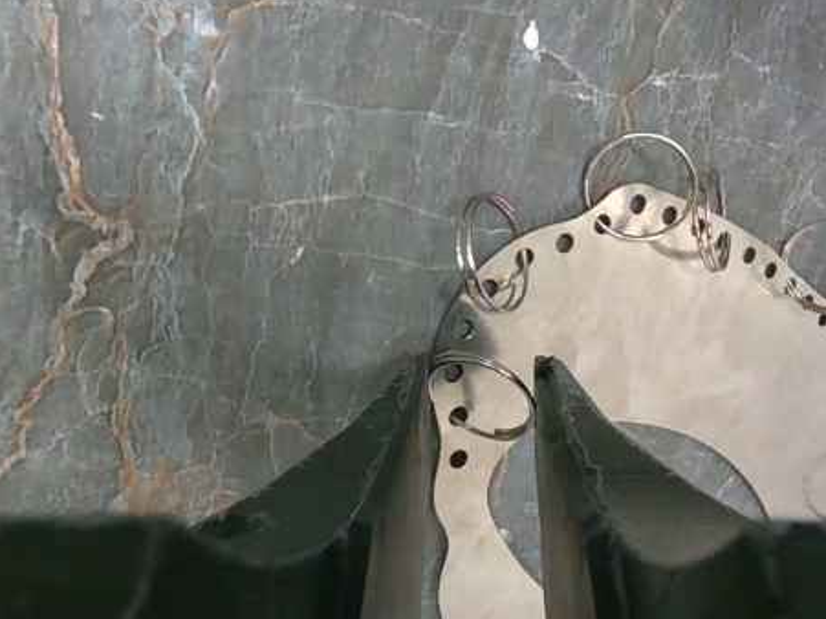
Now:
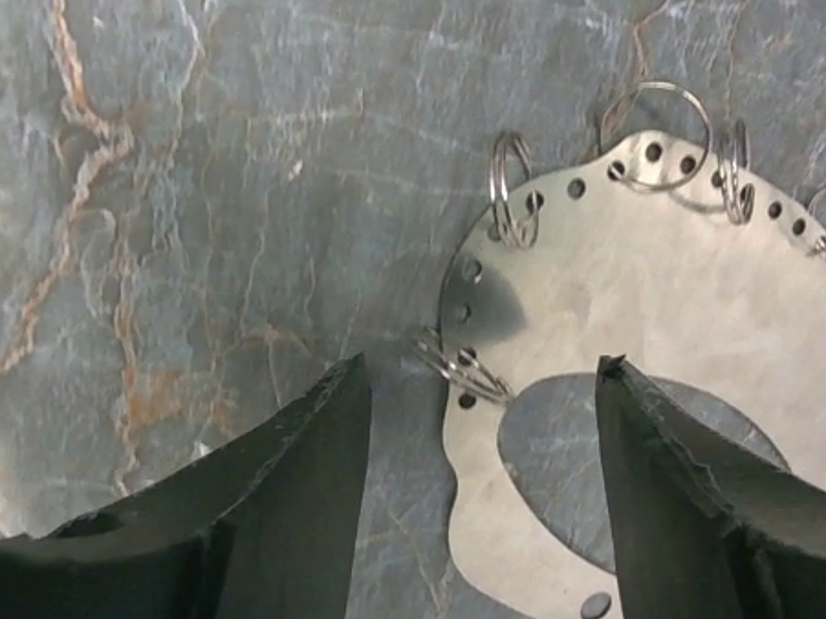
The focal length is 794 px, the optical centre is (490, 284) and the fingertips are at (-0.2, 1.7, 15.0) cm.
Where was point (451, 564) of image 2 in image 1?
out of view
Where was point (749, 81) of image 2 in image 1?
[727, 145]
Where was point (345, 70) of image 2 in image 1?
[346, 153]
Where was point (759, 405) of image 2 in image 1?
[734, 444]
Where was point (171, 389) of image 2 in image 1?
[170, 484]
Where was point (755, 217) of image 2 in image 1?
[731, 262]
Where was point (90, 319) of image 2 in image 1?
[86, 419]
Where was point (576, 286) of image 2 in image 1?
[563, 339]
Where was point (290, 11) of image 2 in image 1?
[292, 97]
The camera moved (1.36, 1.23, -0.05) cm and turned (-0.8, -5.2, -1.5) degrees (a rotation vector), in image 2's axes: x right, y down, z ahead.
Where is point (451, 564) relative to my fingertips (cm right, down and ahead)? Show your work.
Match in image 1: out of view, so can't triangulate
Depth ≈ 17.8 cm
Right of the camera = (x − centre x) × depth ÷ focal length = (451 − 490) × 17.8 ÷ 794 = -0.9 cm
Down from the camera = (y − centre y) × depth ÷ focal length = (564 − 284) × 17.8 ÷ 794 = 6.3 cm
Offset = (right, down, depth) − fingertips = (-0.9, 6.3, 17.8) − (-0.2, 1.7, 15.0) = (-0.7, 4.6, 2.8) cm
If I closed now, would that point be between the fingertips? no
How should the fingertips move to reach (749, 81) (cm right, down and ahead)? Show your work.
Match in image 1: (727, 145)
Lens distortion: small
With the camera's turn undone = (727, 145) rotated by (0.8, 5.2, 1.5) degrees = (813, 136)
Disparity in x = 813 − 749 = 64 px
Pixels from centre = 813 − 490 = 323 px
Depth = (focal length × move right − pixels from centre × move ahead) ÷ disparity = (794 × 1.36 − 323 × (-0.05)) ÷ 64 = (1079.84 − (-16.15)) ÷ 64 = 1095.99 ÷ 64 = 17.1 cm
Right of the camera = (x − centre x) × depth ÷ focal length = (749 − 490) × 17.1 ÷ 794 = 5.6 cm
Down from the camera = (y − centre y) × depth ÷ focal length = (81 − 284) × 17.1 ÷ 794 = -4.4 cm
Offset = (right, down, depth) − fingertips = (5.6, -4.4, 17.1) − (-0.2, 1.7, 15.0) = (5.8, -6.1, 2.1) cm
If I closed now, would that point be between the fingertips? no
